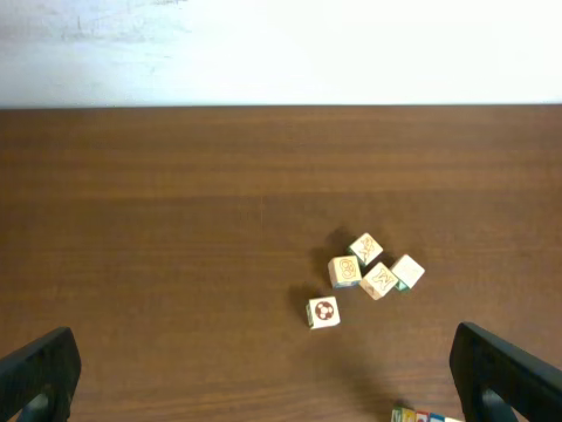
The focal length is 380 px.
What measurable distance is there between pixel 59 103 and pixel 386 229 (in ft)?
1.66

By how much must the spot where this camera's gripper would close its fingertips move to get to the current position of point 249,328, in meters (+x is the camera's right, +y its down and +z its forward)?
(-0.033, 0.105, 0.353)

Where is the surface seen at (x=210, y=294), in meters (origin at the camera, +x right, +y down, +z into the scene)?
(-0.087, 0.102, 0.461)

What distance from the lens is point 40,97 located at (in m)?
0.54

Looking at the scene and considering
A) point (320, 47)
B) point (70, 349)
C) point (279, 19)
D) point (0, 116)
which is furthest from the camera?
point (0, 116)

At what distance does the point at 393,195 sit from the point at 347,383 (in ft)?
0.84

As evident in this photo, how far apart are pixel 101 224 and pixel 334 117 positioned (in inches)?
14.44

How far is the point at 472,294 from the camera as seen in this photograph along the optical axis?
488 millimetres

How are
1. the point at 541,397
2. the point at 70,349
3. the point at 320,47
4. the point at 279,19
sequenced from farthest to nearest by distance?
the point at 320,47 > the point at 279,19 > the point at 70,349 > the point at 541,397

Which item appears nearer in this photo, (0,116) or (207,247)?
(207,247)

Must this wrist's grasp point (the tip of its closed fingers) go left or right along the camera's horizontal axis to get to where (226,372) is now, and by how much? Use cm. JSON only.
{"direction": "left", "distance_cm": 5.8}

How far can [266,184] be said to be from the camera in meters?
0.53

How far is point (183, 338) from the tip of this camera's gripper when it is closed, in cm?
37.7

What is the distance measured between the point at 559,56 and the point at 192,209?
0.55 m

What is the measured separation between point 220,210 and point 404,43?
12.67 inches

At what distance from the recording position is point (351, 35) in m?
0.47

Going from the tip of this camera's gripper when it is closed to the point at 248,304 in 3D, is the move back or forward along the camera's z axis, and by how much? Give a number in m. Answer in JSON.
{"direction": "forward", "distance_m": 0.365}

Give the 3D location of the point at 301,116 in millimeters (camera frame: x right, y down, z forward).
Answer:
(31, -144, 581)

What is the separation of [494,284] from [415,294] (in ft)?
0.36

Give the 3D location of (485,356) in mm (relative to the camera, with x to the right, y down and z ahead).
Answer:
(44, 32, 83)

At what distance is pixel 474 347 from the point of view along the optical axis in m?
0.09

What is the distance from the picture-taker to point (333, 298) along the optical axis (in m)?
0.44

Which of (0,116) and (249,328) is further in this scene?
(0,116)

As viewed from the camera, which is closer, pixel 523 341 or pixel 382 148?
pixel 523 341

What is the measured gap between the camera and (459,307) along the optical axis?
0.48 meters

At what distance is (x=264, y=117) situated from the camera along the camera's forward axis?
57.4 centimetres

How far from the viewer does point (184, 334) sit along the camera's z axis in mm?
439
